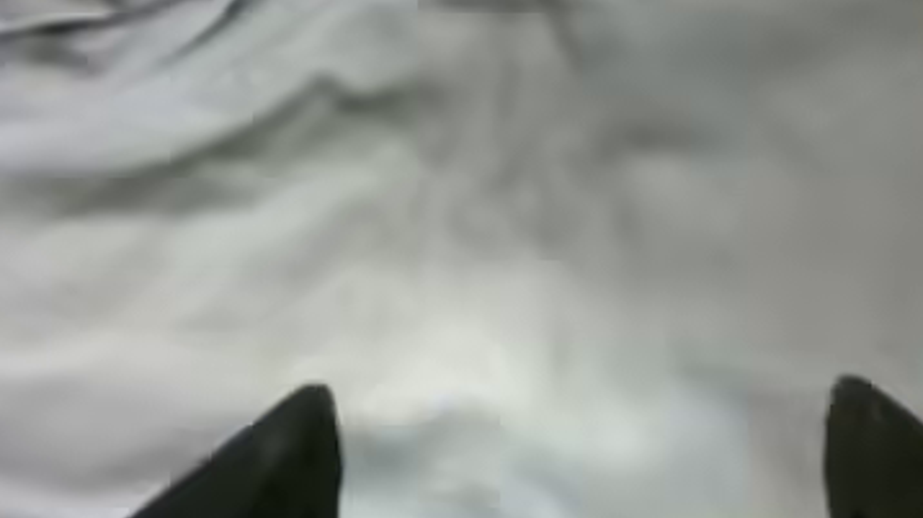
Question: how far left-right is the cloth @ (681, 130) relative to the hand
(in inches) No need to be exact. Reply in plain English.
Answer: The side offset from the fingertips to the cloth @ (681, 130) works out to 1 in right.

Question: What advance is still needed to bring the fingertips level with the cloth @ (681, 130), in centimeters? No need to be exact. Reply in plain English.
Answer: Ignoring sideways offset, the cloth @ (681, 130) is ahead of the fingertips along the tool axis by 12 cm.

